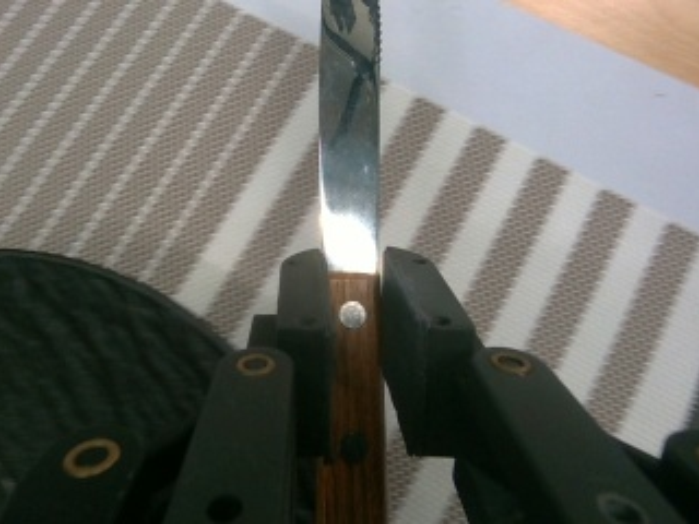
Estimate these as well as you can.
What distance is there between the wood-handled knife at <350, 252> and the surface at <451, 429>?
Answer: Around 0.038 m
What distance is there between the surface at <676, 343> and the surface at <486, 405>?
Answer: Around 0.114 m
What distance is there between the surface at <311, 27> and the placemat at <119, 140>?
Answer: Around 0.079 m
